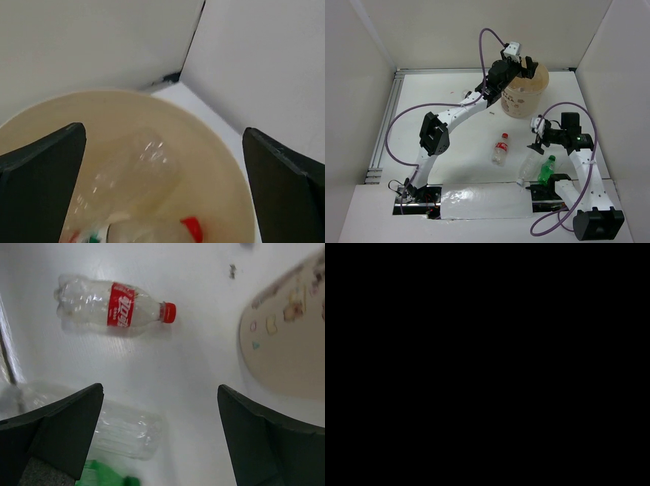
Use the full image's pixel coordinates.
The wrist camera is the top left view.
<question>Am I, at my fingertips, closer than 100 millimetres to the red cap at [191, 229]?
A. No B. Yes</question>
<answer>A</answer>
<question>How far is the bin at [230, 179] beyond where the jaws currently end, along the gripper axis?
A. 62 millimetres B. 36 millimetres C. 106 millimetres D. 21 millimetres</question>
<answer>B</answer>
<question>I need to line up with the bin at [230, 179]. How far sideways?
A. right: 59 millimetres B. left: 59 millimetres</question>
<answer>A</answer>
